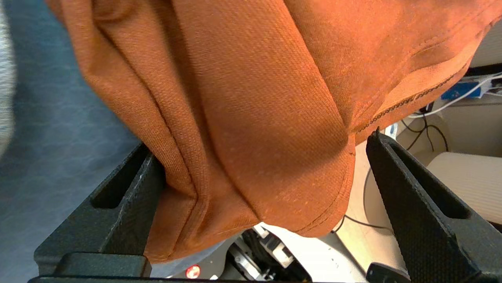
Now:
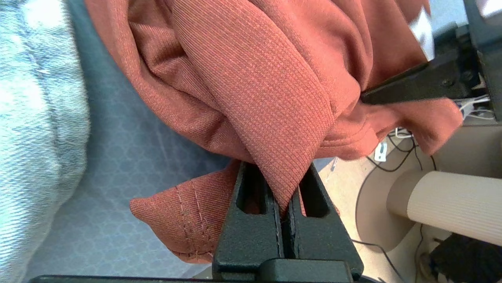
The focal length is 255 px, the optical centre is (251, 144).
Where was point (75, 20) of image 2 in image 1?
out of view
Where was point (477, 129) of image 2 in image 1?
[492, 107]
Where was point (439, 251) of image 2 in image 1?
hidden
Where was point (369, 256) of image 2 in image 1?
[376, 238]
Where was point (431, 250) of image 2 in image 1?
hidden
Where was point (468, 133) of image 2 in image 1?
[482, 112]
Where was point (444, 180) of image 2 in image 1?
[457, 161]
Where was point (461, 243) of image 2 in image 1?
hidden
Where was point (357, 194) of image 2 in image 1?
[365, 176]
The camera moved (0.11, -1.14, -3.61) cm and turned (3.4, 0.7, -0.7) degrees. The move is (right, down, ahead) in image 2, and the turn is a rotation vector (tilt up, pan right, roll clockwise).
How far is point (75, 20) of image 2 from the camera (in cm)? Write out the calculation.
Match in image 1: out of view, so can't triangulate
Estimated depth: about 11.2 cm
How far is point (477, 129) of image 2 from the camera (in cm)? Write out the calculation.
Match in image 1: (492, 107)
Lens distortion: small
Corrected for the turn = (492, 107) rotated by (-3.4, -0.7, 0.7) degrees = (485, 126)
Parallax in x = 485 - 477 = 8 px, too small to triangulate
Estimated depth: about 89.7 cm
